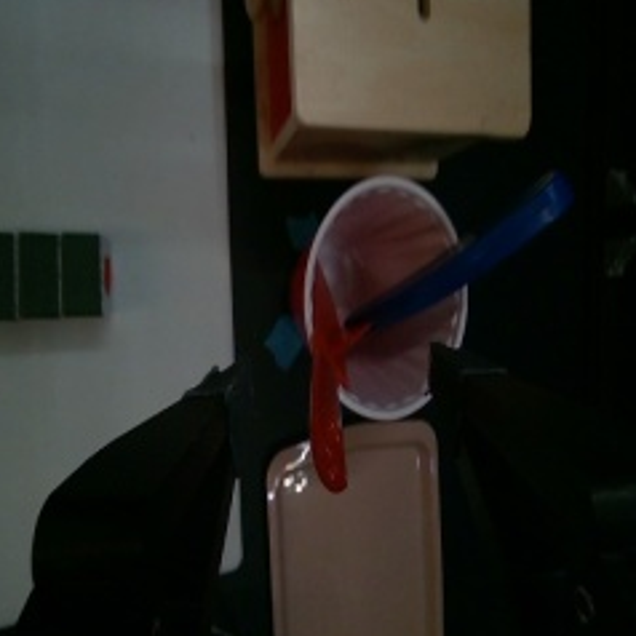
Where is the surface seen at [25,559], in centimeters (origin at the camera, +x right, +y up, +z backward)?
(-19.4, -12.0, -27.4)

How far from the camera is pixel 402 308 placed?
8.84 inches

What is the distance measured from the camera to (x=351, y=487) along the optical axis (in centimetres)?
34.7

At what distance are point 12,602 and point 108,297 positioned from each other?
6.48 inches

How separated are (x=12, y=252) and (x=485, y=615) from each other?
46.1 centimetres

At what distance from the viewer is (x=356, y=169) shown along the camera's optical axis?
1.003 feet

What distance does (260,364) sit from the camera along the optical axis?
1.023 ft

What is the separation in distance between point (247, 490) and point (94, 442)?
0.11 metres

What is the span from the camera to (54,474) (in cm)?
27.4

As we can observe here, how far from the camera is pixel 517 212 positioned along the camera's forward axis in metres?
0.18

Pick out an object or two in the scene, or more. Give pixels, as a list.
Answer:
- red cup [380,292]

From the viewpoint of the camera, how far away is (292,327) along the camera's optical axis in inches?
12.46

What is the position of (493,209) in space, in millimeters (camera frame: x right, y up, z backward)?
(153, 71, -363)

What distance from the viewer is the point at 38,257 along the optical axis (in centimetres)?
23.2

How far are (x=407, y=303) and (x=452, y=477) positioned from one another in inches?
8.28
